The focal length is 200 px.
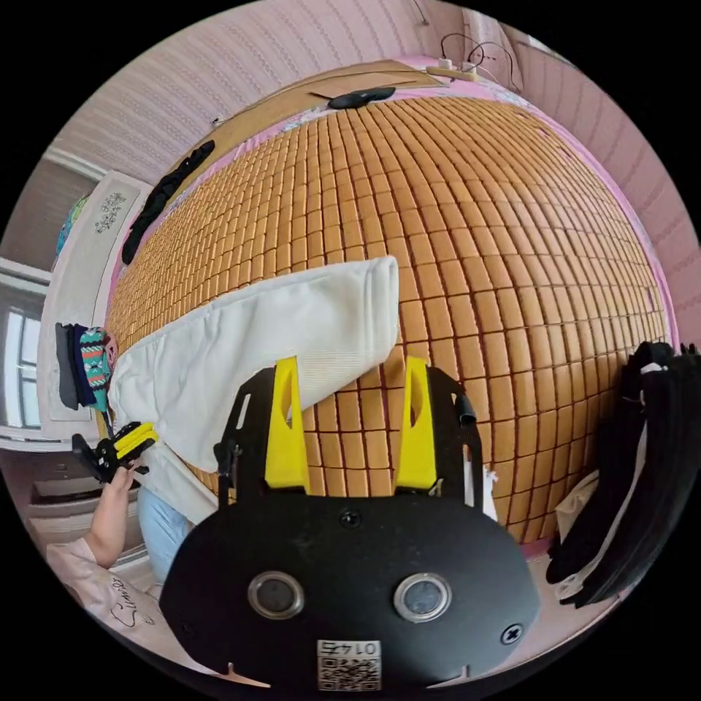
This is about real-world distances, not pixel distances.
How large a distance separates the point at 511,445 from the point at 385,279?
0.183 m

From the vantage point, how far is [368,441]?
0.175 meters

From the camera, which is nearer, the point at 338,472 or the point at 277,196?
the point at 338,472

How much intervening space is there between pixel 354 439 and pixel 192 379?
253 mm

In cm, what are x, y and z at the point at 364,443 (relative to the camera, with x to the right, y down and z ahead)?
(1.0, 7.9, 17.7)

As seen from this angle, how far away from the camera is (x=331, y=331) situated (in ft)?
0.608

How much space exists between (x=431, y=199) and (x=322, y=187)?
151 millimetres

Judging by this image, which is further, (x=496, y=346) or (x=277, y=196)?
(x=277, y=196)

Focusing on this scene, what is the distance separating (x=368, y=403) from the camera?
0.179 metres

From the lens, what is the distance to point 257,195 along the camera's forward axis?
0.269 m

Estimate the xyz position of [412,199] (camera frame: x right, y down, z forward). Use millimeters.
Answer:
(68, -178, 185)

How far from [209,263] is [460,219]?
1.234ft

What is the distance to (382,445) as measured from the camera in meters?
0.172

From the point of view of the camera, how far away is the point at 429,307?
0.559ft

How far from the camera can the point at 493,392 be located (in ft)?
0.478

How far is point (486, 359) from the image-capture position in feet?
0.494

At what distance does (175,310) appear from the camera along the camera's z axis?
0.308 m

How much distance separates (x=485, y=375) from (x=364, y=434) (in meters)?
0.118

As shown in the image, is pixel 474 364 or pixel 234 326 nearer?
pixel 474 364

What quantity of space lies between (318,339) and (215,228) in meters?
0.344

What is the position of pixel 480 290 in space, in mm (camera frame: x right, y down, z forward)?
(115, -60, 157)
